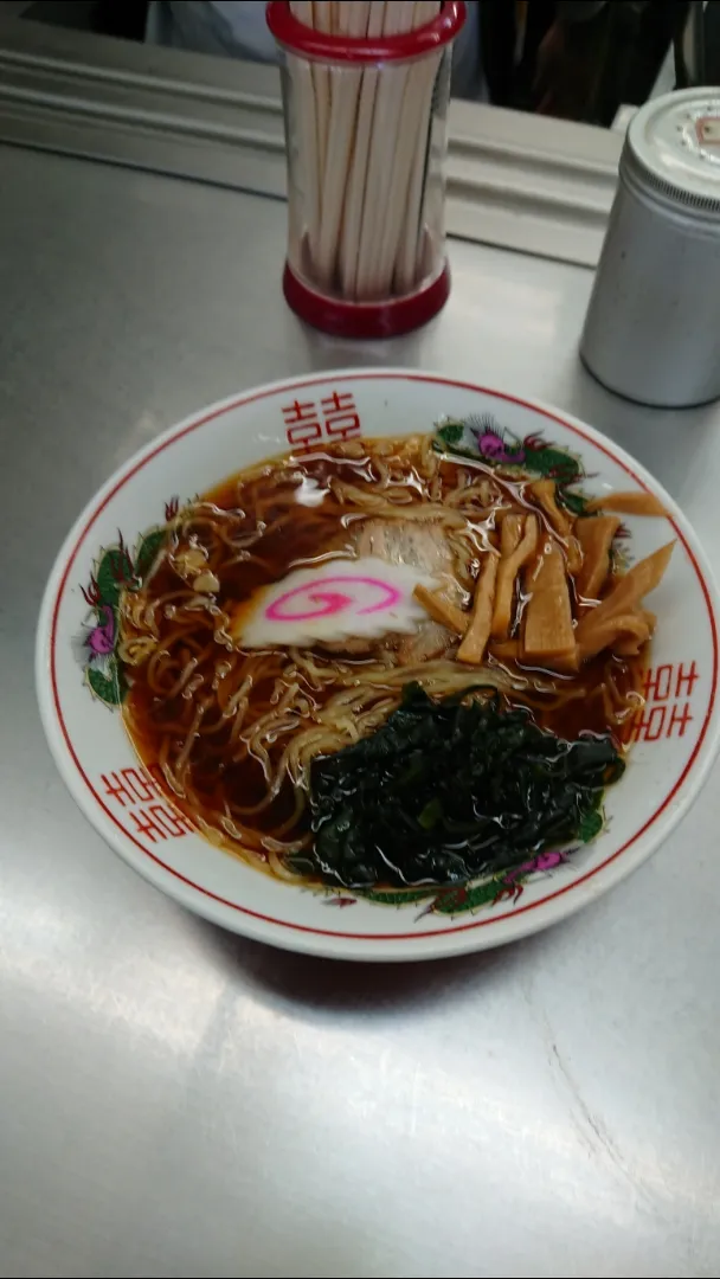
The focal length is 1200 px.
Q: Measure the straight-line distance from the pink swirl on fish cake at [332, 598] to the wakame seaweed at [450, 795].
A: 3.4in
Q: How long is it, the pink swirl on fish cake?
A: 1.7in
Q: Which one is closer to the lens, the wakame seaweed or the pink swirl on fish cake, in this image?
A: The wakame seaweed
Q: How long is the wakame seaweed, as best you can tell?
A: 3.4in
